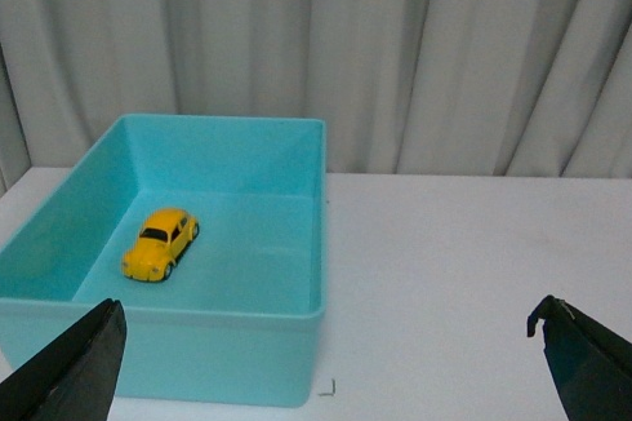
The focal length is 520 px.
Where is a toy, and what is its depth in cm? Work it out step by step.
Location: (168, 233)
Endpoints: (135, 279), (184, 209)
Size in pixels = √((184 - 135)² + (279 - 209)²) = 85 px
Real size ≈ 8.7 cm
Depth = focal length × real size / size in pixels = 520 × 8.7 / 85 = 53.2 cm
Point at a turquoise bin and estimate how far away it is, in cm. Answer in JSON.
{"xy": [254, 216], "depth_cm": 60.2}
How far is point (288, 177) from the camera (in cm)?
62.6
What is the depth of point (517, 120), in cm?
64.3
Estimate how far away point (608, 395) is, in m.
0.082
